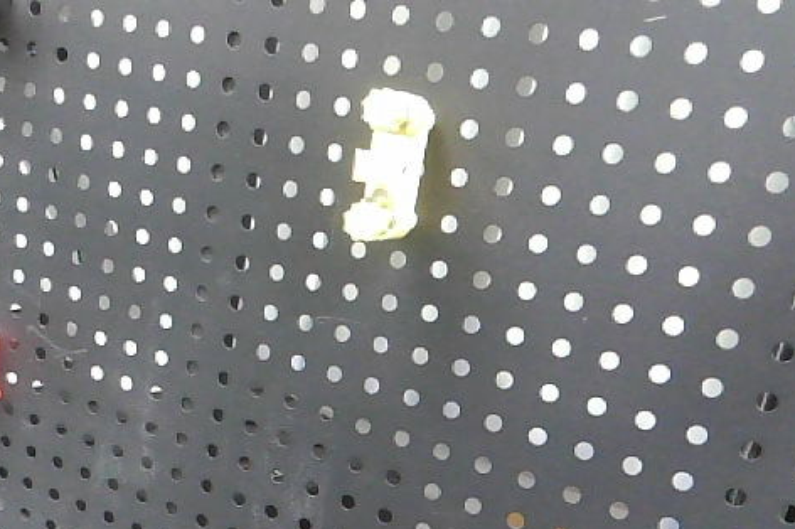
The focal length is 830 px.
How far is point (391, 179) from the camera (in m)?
0.274
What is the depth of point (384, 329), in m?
0.309
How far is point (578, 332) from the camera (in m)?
0.279
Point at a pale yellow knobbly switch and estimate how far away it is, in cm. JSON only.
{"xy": [388, 164], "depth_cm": 27.3}
